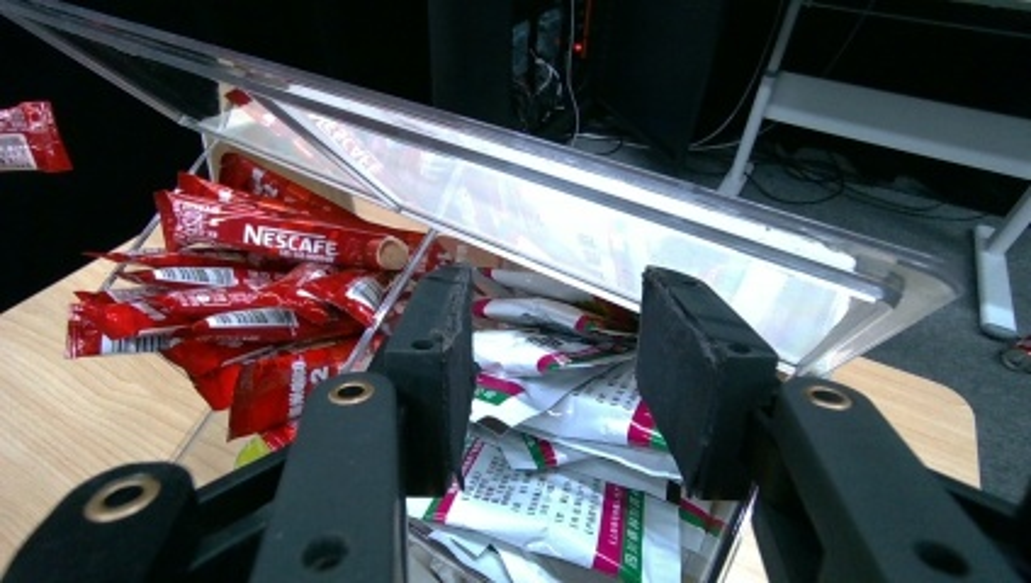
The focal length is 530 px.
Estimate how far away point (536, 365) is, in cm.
16.8
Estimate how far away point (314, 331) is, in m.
0.21
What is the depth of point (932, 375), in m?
1.23
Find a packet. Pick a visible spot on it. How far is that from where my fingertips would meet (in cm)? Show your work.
Where the fingertips would meet: at (556, 322), depth ~ 11.2 cm
Packet: at (32, 151), depth ~ 21.0 cm
Forward = object depth - fingertip depth = 21.0 - 11.2 = 9.8 cm
Right of the fingertips ~ -20.2 cm
Down from the fingertips ~ -6.2 cm
Total distance = sqrt(forward**2 + right**2 + down**2) = sqrt(9.8**2 + (-20.2)**2 + (-6.2)**2) = 23.3 cm
